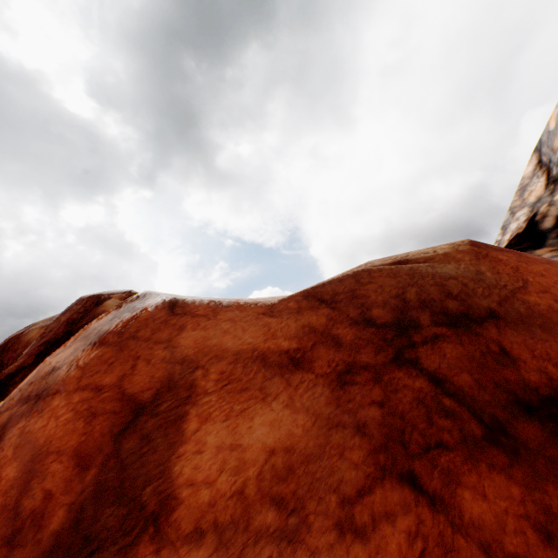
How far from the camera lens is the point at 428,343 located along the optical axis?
2.98 m

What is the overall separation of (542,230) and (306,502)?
1478 cm

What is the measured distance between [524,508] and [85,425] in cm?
323

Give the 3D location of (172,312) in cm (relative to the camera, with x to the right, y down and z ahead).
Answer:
(-141, 44, 369)

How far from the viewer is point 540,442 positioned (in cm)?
205

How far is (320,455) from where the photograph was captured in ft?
7.93

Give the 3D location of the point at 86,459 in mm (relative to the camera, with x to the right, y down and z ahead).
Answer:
(-1431, 1346, 2076)

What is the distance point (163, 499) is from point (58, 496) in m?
0.71

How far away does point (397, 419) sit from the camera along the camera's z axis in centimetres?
249

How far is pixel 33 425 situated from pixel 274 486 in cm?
221

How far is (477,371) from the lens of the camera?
101 inches

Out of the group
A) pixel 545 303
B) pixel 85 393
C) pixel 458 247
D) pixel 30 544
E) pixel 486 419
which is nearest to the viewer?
pixel 30 544

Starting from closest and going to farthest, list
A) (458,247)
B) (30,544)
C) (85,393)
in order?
(30,544)
(85,393)
(458,247)

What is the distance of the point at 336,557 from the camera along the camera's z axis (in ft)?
5.57

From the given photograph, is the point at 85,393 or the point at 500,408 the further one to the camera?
the point at 85,393

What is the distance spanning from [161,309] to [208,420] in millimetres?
1808

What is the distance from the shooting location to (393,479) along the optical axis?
2.08m

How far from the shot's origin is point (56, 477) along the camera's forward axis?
202cm

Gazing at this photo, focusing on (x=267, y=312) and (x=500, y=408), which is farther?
(x=267, y=312)

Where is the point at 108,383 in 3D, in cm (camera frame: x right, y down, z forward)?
(-166, 101, 271)

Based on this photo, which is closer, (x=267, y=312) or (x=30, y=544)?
(x=30, y=544)

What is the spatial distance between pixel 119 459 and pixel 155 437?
263mm

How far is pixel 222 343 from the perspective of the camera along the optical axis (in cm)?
325
